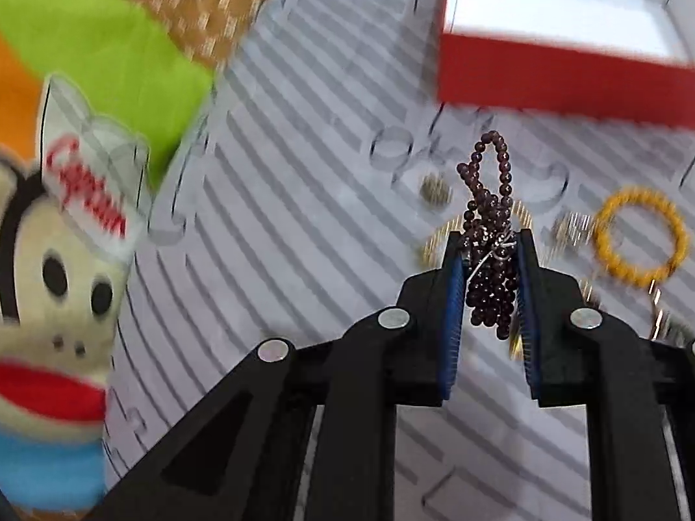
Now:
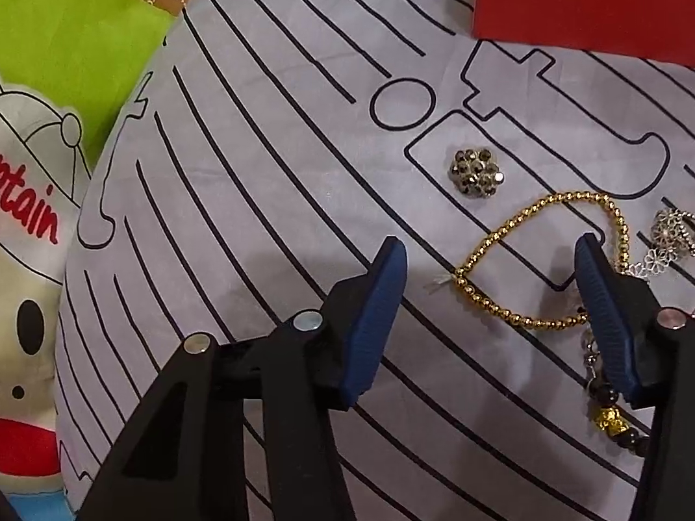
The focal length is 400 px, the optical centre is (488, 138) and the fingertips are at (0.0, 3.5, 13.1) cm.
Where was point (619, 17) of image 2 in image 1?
[540, 88]
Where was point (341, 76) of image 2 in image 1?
[352, 125]
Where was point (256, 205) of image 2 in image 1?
[295, 210]
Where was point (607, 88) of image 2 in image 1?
[529, 133]
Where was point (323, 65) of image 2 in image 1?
[339, 117]
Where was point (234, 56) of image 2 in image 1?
[273, 106]
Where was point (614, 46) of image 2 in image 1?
[541, 105]
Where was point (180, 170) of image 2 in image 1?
[238, 185]
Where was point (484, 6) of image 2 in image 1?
[445, 84]
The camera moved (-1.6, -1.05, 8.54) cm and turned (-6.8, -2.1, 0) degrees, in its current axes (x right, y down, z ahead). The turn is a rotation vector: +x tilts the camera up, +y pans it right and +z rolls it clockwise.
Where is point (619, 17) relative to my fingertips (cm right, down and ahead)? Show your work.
Same point in image 1: (540, 88)
Lens distortion: too large to triangulate
Depth by eye ~ 16.0 cm
Right of the camera ~ 5.6 cm
Down from the camera ~ -5.2 cm
From the fingertips = (right, down, depth) - fingertips = (5.6, -5.2, 16.0) - (0.0, 3.5, 13.1) = (5.6, -8.7, 2.9) cm
Would closing now pinch that exact spot? no
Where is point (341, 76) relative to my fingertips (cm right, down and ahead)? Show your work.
Same point in image 1: (352, 125)
Lens distortion: small
With the camera's turn undone = (352, 125) rotated by (6.8, 2.1, 0) degrees = (367, 77)
Parallax in x = 367 - 341 = 26 px
Pixels from centre = 367 - 488 = -121 px
Depth = (focal length * move right - pixels from centre * move ahead) / parallax = (400 * (-1.6) - (-121) * 8.54) / 26 = (-640 - (-1033.34)) / 26 = 393.34 / 26 = 15.1 cm
Right of the camera ~ -5.8 cm
Down from the camera ~ -2.5 cm
From the fingertips = (right, down, depth) - fingertips = (-5.8, -2.5, 15.1) - (0.0, 3.5, 13.1) = (-5.8, -6.0, 2.0) cm
Would closing now pinch that exact spot? no
